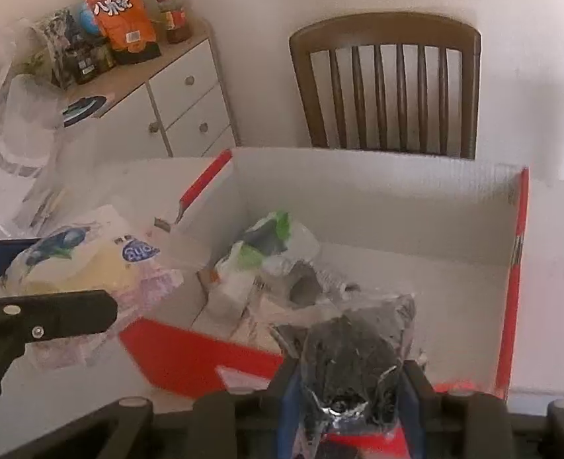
<question>How far away does the spot at (369, 245) sit from the point where this was shot?</question>
<answer>48.1 centimetres</answer>
<question>What's the camera's distance to the spot at (184, 379)?</question>
<answer>36.1 centimetres</answer>
<question>what is distance between the spot at (563, 301) and the spot at (59, 389)</question>
<answer>47.5 centimetres</answer>
